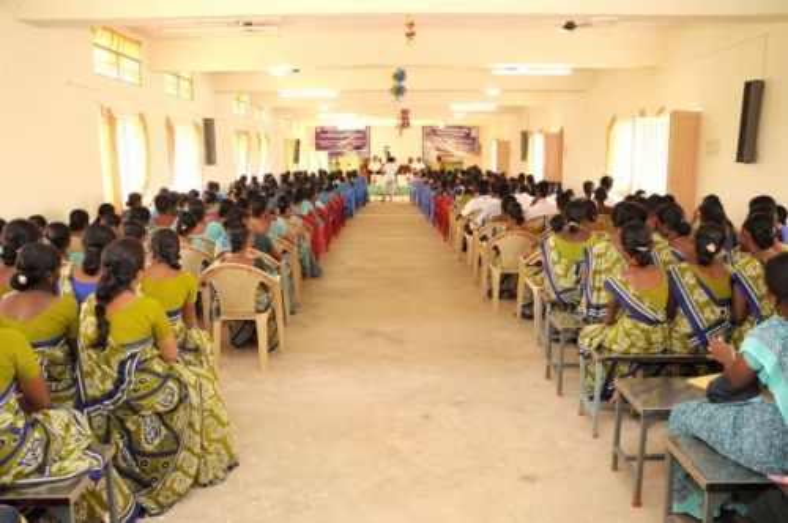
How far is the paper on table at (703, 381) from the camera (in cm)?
285.0
